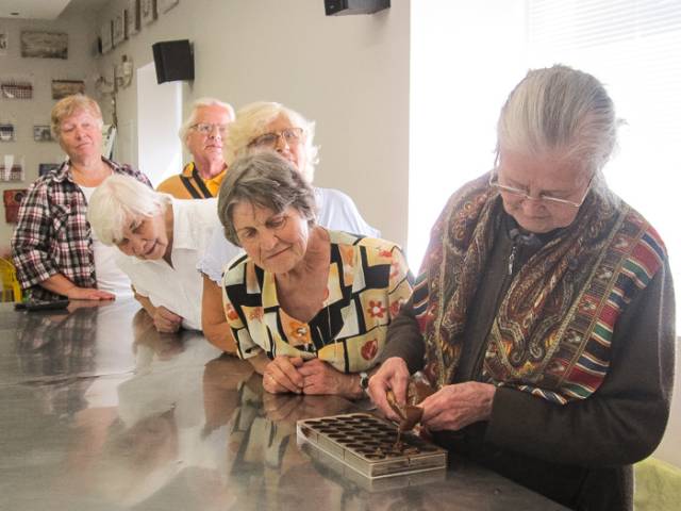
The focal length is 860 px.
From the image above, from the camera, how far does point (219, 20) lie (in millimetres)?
5918

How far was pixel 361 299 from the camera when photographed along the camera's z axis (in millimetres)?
2047

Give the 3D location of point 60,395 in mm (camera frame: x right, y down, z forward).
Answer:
(-686, 342, 2115)

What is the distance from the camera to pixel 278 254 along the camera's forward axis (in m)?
1.97

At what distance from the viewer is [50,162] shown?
9.61 meters

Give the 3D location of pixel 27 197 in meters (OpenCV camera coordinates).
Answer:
(-1.47, -0.27, 4.05)

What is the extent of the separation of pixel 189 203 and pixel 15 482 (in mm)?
1611

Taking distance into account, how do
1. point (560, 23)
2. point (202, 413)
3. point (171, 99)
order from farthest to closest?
point (171, 99), point (560, 23), point (202, 413)

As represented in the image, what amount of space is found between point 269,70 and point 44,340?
2.70 metres

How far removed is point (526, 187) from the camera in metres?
1.46

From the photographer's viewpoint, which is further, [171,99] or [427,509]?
[171,99]

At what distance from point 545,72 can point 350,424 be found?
756 millimetres

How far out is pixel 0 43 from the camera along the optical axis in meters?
9.27

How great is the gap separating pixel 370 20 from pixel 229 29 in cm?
205

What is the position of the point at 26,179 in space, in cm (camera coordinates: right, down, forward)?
(-347, -84, 955)

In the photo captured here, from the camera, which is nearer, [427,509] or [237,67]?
[427,509]

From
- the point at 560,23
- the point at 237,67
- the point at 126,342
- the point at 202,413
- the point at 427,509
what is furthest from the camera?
the point at 237,67

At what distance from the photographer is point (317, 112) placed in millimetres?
4535

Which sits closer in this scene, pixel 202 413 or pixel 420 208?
pixel 202 413

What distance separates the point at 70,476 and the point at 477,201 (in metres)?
0.92

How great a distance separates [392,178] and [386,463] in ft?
8.26

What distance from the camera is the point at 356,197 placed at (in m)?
4.15

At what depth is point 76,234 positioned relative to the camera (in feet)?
13.2
